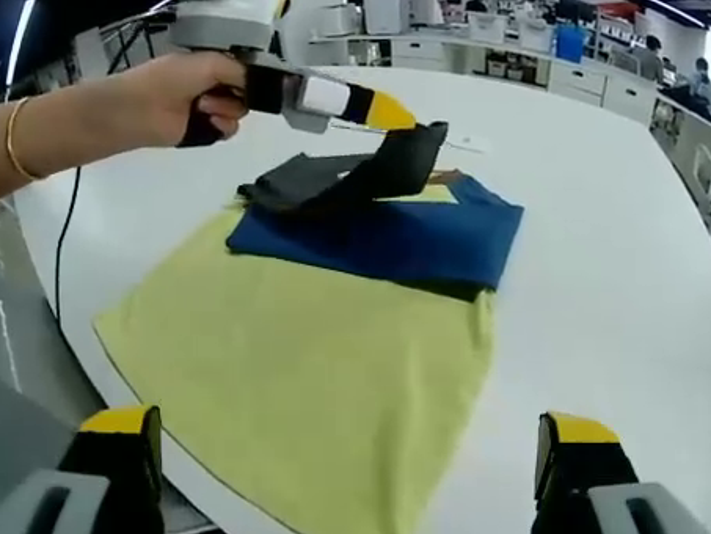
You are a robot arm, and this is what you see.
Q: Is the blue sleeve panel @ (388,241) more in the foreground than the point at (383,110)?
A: Nope.
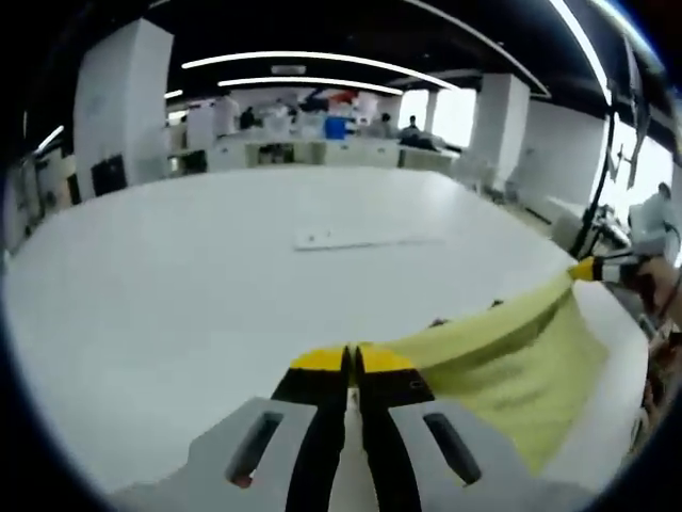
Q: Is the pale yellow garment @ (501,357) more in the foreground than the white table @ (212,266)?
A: Yep.
